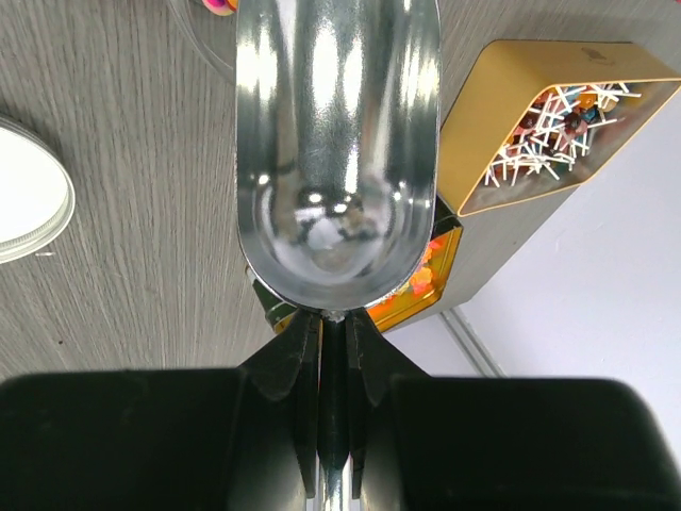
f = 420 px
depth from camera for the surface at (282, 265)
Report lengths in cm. about 11.9 cm
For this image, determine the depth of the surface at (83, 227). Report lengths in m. about 0.220 m
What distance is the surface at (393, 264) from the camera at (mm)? about 122 mm
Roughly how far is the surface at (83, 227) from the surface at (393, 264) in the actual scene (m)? about 0.182 m
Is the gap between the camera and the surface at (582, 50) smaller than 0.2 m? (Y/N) N
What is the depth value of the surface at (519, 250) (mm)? about 671 mm
